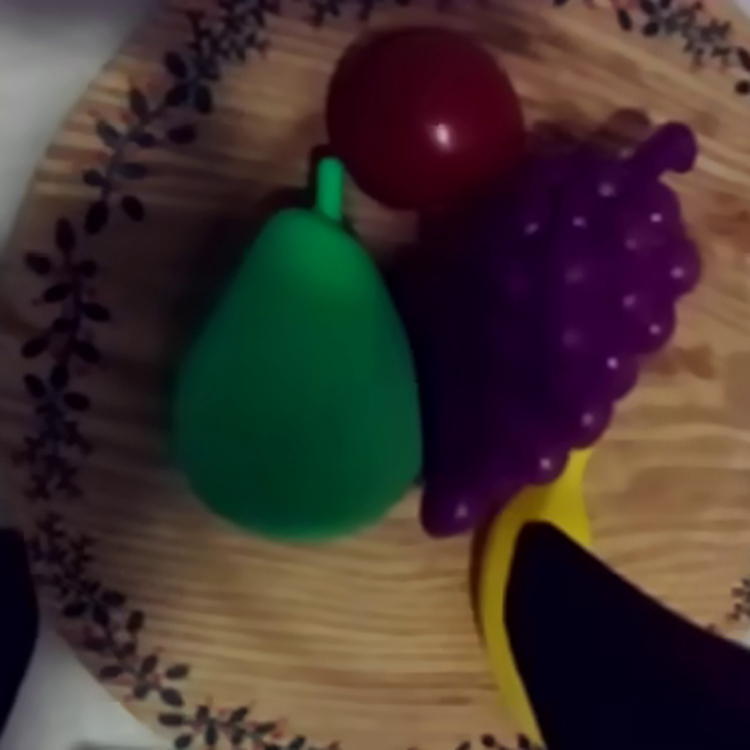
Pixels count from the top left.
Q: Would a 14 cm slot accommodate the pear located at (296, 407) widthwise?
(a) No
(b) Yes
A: (b) Yes
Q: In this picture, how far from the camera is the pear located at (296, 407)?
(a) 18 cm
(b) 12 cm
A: (a) 18 cm
